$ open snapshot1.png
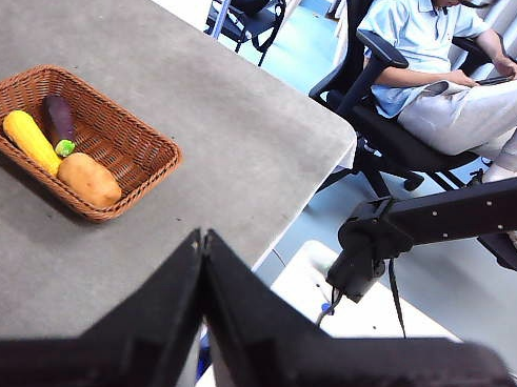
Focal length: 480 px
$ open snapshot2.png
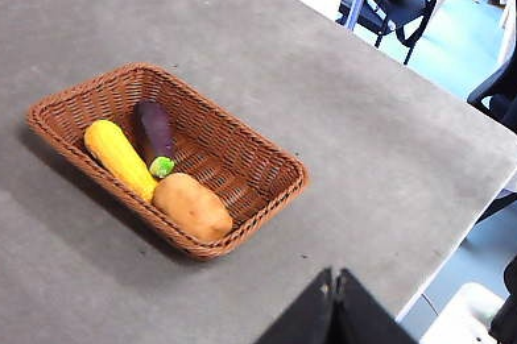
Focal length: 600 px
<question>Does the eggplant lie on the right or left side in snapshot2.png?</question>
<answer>left</answer>
